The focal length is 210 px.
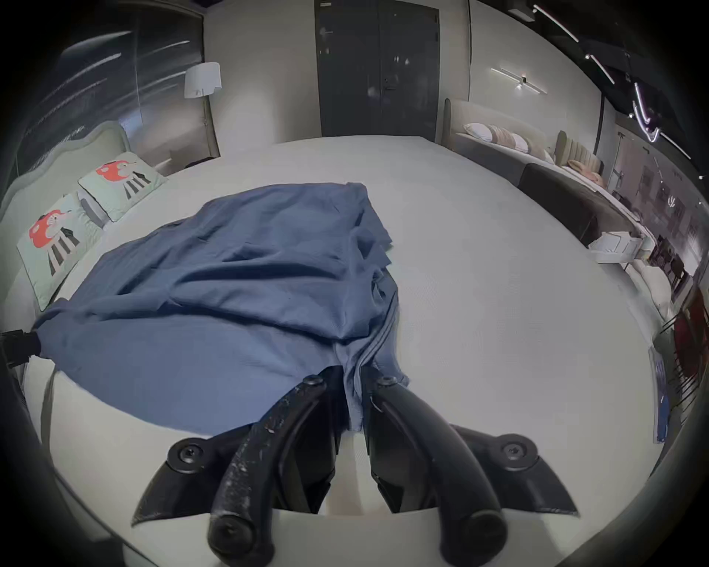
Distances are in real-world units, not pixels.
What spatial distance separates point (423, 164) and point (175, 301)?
572 millimetres

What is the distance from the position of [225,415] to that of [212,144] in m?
2.92

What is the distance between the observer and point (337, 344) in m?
0.13

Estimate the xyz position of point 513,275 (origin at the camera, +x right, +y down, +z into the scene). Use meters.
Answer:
(0.174, -0.010, 0.188)

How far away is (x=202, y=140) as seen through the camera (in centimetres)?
158.5

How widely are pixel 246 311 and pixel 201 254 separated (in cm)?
11.4

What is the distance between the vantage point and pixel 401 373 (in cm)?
12.4

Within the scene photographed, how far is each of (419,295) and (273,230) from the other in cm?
15.8

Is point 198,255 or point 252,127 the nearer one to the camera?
point 198,255

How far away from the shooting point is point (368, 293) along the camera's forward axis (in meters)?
0.15

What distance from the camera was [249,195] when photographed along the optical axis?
0.846 ft

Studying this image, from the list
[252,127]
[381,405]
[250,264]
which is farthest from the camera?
[252,127]

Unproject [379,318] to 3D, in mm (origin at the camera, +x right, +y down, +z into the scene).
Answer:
(17, 23, 141)

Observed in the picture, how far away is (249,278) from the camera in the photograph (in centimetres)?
16.1

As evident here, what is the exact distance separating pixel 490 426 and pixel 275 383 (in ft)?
0.46

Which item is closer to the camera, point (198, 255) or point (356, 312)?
point (356, 312)

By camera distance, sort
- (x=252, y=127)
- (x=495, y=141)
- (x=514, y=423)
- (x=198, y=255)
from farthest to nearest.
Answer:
1. (x=252, y=127)
2. (x=495, y=141)
3. (x=198, y=255)
4. (x=514, y=423)

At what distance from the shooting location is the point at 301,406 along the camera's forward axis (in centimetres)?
6.8

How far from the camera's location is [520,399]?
10.4cm

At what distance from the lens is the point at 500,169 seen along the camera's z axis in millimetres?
1310

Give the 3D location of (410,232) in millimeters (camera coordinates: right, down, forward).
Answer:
(66, -60, 236)

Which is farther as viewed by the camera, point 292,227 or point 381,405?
point 292,227

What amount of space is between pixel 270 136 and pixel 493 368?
285.5 centimetres
